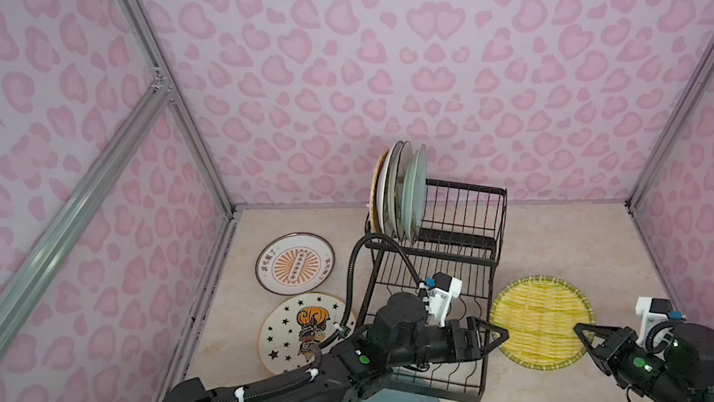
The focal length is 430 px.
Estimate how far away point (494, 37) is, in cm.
91.4
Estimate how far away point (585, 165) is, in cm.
117.0
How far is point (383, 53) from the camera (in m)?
0.938
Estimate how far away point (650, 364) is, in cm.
60.8
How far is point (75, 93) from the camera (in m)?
0.723
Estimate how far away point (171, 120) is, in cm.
99.1
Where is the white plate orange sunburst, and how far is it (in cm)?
(289, 263), 109.2 cm
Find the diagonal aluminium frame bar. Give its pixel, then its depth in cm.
(156, 96), 89.6 cm
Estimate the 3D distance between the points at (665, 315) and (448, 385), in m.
0.422
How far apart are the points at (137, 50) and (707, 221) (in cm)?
129.9
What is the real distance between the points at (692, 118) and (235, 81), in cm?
107.2
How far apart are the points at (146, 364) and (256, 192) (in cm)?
52.9
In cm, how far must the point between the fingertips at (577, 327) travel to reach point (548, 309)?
5.9
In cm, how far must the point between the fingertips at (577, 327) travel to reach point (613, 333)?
7.2
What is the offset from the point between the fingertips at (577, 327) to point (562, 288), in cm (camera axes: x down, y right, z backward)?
-6.1, -1.0, -4.0
